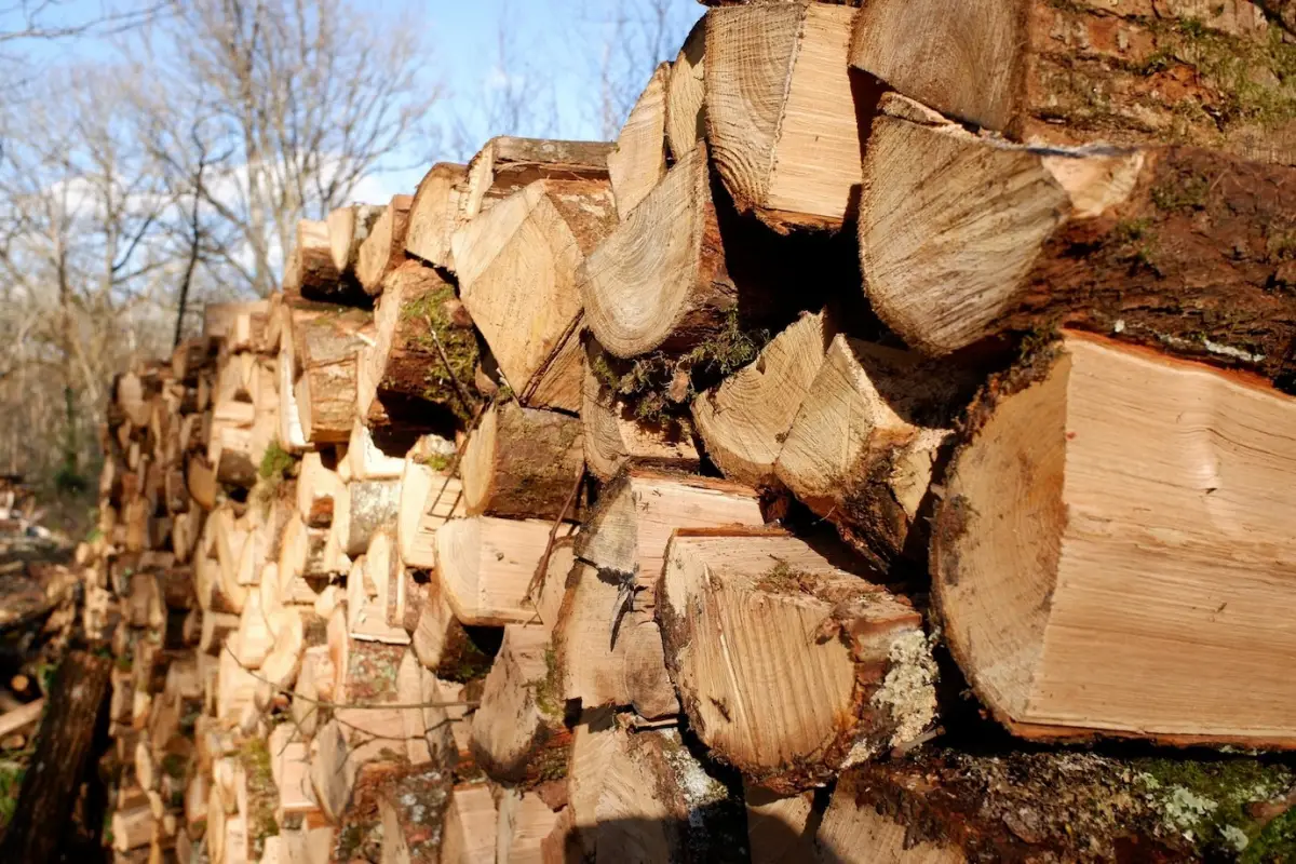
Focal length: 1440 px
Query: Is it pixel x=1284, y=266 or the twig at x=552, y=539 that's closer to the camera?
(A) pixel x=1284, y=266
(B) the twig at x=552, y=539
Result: (A) pixel x=1284, y=266
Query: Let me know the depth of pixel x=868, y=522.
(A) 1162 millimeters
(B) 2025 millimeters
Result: (A) 1162 millimeters
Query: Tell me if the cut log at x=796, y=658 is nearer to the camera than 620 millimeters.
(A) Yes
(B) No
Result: (B) No
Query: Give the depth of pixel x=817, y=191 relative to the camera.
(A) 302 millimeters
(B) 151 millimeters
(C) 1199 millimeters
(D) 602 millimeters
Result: (C) 1199 millimeters
